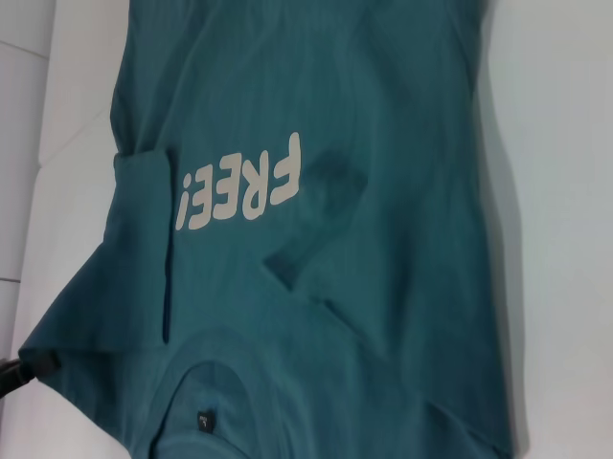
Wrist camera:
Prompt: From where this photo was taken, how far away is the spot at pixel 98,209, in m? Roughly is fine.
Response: ~0.71m

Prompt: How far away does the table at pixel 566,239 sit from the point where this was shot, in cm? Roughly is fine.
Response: ~24cm

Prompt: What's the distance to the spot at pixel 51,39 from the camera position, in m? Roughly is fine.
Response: ~1.09m

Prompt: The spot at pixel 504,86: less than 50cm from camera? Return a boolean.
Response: true

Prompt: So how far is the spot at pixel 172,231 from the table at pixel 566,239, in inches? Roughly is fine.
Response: ~14in

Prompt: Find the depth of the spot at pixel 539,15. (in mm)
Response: ~271mm

